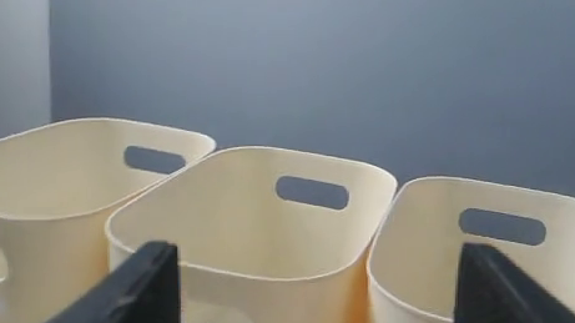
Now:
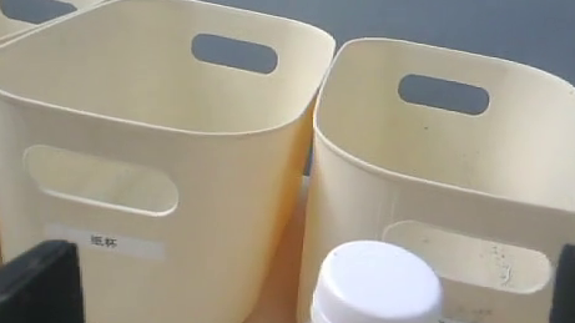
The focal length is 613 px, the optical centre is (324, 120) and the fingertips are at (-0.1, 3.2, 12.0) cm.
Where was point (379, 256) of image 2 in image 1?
out of view
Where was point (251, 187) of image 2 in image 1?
out of view
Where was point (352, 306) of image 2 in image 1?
out of view
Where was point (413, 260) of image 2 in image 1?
out of view
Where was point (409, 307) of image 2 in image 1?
out of view
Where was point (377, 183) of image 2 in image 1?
out of view
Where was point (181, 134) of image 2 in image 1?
[257, 280]
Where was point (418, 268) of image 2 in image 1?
out of view
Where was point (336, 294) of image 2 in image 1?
out of view
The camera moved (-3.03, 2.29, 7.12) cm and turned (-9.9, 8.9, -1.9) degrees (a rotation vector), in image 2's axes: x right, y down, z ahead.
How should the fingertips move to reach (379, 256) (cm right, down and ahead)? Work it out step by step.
In image 1: out of view, so can't triangulate
Depth by eye ≈ 20.1 cm
Right of the camera = (x - centre x) * depth / focal length = (379 - 324) * 20.1 / 613 = 1.8 cm
Down from the camera = (y - centre y) * depth / focal length = (256 - 120) * 20.1 / 613 = 4.5 cm
Offset = (right, down, depth) - fingertips = (1.8, 4.5, 20.1) - (-0.1, 3.2, 12.0) = (1.9, 1.3, 8.1) cm
Would closing now pinch that exact spot? no
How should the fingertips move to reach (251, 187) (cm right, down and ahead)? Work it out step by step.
In image 1: out of view, so can't triangulate
Depth by eye ≈ 31.3 cm
Right of the camera = (x - centre x) * depth / focal length = (251 - 324) * 31.3 / 613 = -3.7 cm
Down from the camera = (y - centre y) * depth / focal length = (187 - 120) * 31.3 / 613 = 3.4 cm
Offset = (right, down, depth) - fingertips = (-3.7, 3.4, 31.3) - (-0.1, 3.2, 12.0) = (-3.6, 0.2, 19.3) cm
Would closing now pinch that exact spot? no
